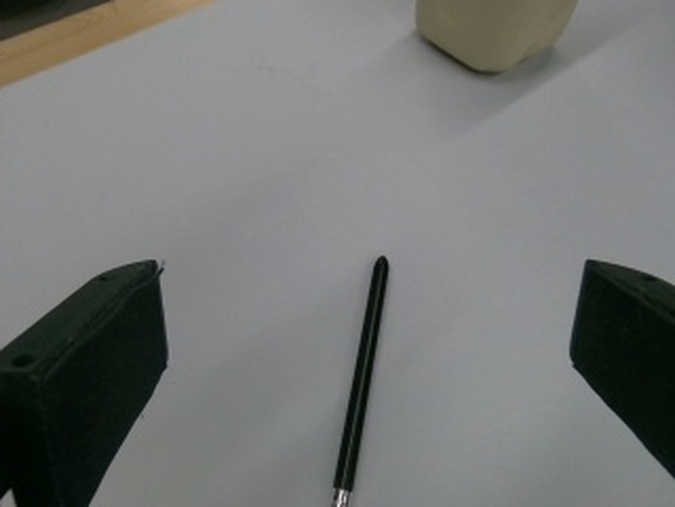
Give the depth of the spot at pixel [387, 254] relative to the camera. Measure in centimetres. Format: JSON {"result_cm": 22}
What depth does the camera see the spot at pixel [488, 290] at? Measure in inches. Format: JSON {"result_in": 8}
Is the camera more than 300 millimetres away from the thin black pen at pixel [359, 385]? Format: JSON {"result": false}
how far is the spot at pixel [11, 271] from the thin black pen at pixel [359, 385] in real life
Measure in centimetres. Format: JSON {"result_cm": 18}
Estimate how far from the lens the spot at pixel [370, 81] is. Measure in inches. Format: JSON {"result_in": 12}
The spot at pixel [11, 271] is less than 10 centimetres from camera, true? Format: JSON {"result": false}
